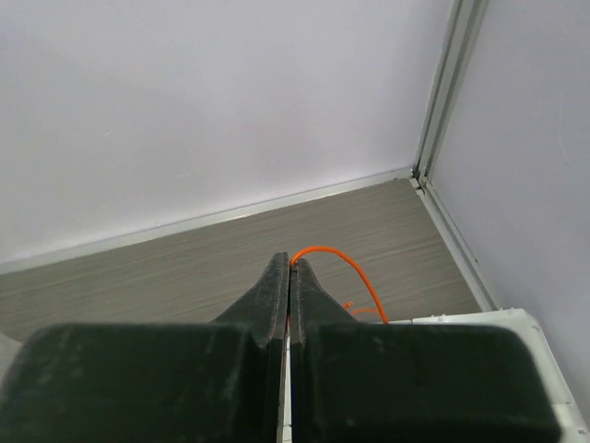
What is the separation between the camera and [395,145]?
667mm

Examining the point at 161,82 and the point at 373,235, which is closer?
the point at 161,82

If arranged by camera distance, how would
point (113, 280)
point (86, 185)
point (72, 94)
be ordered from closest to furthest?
point (72, 94), point (86, 185), point (113, 280)

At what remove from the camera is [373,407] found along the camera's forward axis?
0.099 ft

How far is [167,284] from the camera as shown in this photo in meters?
0.608

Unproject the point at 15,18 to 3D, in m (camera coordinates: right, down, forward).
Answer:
(-0.303, -0.217, 0.386)

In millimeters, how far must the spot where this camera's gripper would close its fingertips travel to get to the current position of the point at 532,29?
419

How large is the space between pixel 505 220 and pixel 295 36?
1.273ft

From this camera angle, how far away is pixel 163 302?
58.9cm

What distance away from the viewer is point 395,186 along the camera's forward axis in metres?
0.680

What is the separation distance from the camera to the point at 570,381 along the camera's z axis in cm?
46.4

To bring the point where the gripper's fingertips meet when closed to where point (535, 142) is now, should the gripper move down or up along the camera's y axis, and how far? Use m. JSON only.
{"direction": "up", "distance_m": 0.111}

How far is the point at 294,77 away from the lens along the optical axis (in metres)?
0.513

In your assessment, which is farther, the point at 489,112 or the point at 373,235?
the point at 373,235

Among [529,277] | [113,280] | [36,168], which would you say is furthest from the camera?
[113,280]

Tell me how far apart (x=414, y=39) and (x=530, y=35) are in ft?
0.507

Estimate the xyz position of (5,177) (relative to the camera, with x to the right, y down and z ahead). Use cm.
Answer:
(-43.5, -6.5, 53.4)

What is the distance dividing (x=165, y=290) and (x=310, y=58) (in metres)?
0.428

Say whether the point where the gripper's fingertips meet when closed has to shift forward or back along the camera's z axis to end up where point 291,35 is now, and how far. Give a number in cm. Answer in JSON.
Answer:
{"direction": "forward", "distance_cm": 31.5}

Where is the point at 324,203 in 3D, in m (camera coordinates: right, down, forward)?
(0.051, -0.033, 0.675)

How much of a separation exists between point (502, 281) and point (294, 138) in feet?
1.313

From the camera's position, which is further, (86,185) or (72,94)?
(86,185)

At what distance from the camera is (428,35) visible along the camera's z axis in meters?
0.508

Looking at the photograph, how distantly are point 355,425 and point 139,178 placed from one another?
0.628m

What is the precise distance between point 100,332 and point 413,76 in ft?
1.984

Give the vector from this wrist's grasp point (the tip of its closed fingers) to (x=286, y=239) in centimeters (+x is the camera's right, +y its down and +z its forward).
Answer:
(-1.5, 1.4, 48.7)

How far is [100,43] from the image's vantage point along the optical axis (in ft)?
1.387
